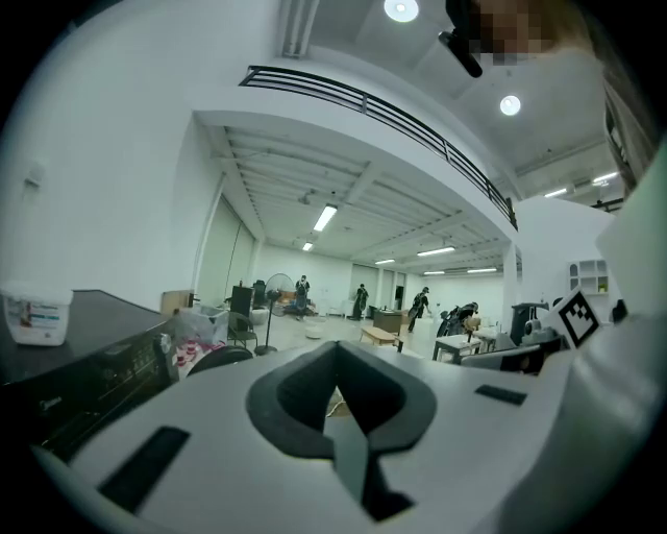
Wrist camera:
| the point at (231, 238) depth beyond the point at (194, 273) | 146 cm |
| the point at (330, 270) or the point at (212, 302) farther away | The point at (330, 270) |
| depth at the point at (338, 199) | 273 cm |
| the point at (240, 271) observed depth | 409 cm |
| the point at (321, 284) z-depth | 540 cm |
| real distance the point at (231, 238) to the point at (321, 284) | 319 cm |
